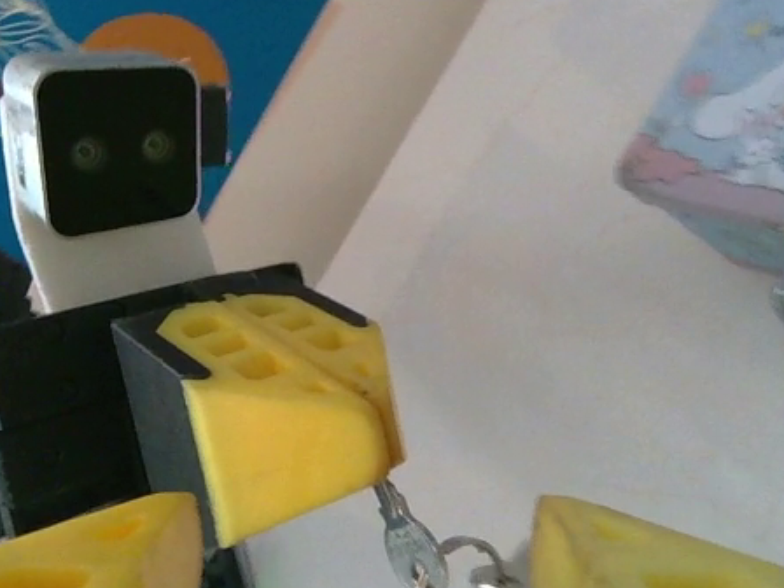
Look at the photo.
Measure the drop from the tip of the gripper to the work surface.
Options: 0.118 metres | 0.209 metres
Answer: 0.209 metres
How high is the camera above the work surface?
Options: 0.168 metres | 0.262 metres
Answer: 0.262 metres
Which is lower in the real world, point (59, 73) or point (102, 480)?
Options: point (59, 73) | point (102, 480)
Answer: point (102, 480)
